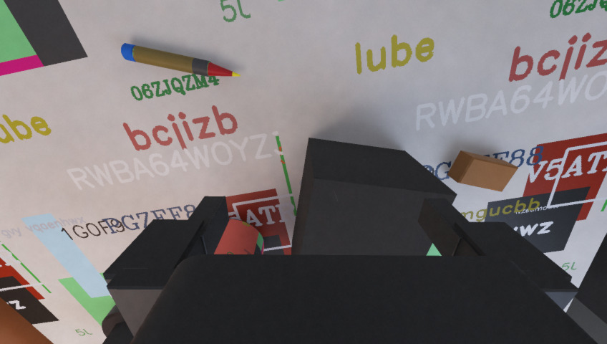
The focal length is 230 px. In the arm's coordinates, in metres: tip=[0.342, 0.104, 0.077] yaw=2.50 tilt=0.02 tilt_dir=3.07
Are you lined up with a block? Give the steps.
Block: pixel (482, 171)
Spot straight below the gripper: (310, 129)
Error right in the picture: about 0.166 m
Error up in the picture: about -0.035 m
Picture right, in the arm's axes = (cos(yaw), sin(yaw)) = (cos(2.50), sin(2.50)) = (-0.801, 0.598)
Picture up, in the arm's axes = (-sin(yaw), cos(yaw)) = (-0.598, -0.801)
Move = error right * picture right + error up * picture up = 0.166 * (-0.801, 0.598) + (-0.035) * (-0.598, -0.801) = (-0.112, 0.127) m
Target = tip + move = (0.342, 0.104) + (-0.112, 0.127) = (0.230, 0.231) m
Length of the move = sqrt((-0.112)^2 + 0.127^2) = 0.169 m
Lined up (within 0.02 m)? 0.169 >= 0.02, so no
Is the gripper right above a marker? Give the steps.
Marker: pixel (173, 61)
Spot straight below the gripper: (310, 129)
Error right in the picture: about -0.112 m
Error up in the picture: about 0.058 m
Picture right, in the arm's axes = (cos(yaw), sin(yaw)) = (cos(2.50), sin(2.50)) = (-0.801, 0.598)
Picture up, in the arm's axes = (-sin(yaw), cos(yaw)) = (-0.598, -0.801)
Move = error right * picture right + error up * picture up = -0.112 * (-0.801, 0.598) + 0.058 * (-0.598, -0.801) = (0.055, -0.113) m
Target = tip + move = (0.342, 0.104) + (0.055, -0.113) = (0.397, -0.009) m
Length of the move = sqrt(0.055^2 + (-0.113)^2) = 0.126 m
Lined up (within 0.02 m)? 0.126 >= 0.02, so no
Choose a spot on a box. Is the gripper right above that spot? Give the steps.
Box: pixel (363, 201)
Spot straight below the gripper: (310, 129)
Error right in the picture: about 0.032 m
Error up in the picture: about -0.026 m
Picture right, in the arm's axes = (cos(yaw), sin(yaw)) = (cos(2.50), sin(2.50)) = (-0.801, 0.598)
Picture up, in the arm's axes = (-sin(yaw), cos(yaw)) = (-0.598, -0.801)
Move = error right * picture right + error up * picture up = 0.032 * (-0.801, 0.598) + (-0.026) * (-0.598, -0.801) = (-0.010, 0.040) m
Target = tip + move = (0.342, 0.104) + (-0.010, 0.040) = (0.332, 0.144) m
Length of the move = sqrt((-0.010)^2 + 0.040^2) = 0.041 m
Lined up (within 0.02 m)? 0.041 >= 0.02, so no
